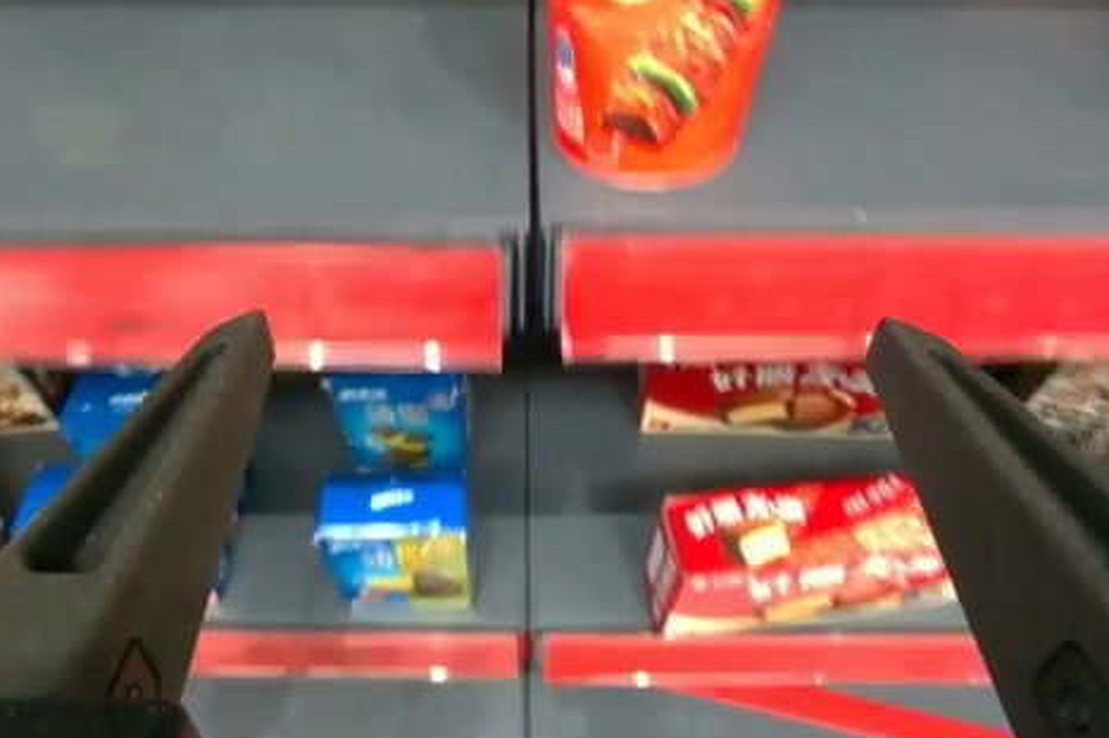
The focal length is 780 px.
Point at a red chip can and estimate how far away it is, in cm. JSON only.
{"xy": [662, 44], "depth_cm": 23.1}
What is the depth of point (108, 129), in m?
0.295
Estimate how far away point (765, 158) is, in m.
0.278
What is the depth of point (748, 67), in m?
0.246
